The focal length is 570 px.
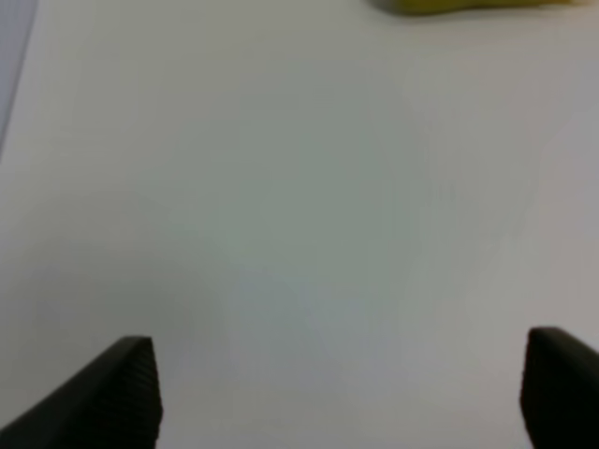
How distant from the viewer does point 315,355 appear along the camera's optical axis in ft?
1.175

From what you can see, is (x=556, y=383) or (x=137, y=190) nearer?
(x=556, y=383)

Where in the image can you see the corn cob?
(468, 3)

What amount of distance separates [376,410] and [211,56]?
299 millimetres

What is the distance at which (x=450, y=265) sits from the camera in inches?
14.61

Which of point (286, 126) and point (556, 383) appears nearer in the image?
point (556, 383)

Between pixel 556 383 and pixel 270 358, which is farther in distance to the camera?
pixel 270 358

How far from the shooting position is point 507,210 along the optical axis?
381mm

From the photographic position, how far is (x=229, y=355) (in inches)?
14.35

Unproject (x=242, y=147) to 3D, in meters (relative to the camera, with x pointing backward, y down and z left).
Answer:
(-0.425, -0.061, 0.046)

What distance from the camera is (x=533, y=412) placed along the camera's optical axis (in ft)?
0.374

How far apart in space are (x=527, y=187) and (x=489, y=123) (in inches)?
2.18

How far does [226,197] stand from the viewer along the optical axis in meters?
0.410

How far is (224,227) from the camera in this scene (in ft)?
1.316

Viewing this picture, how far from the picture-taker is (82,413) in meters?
0.092

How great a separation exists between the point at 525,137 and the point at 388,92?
0.103m

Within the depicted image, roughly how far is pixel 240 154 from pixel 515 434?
0.853 feet

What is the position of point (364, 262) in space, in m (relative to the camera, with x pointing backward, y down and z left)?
(-0.379, 0.023, -0.040)
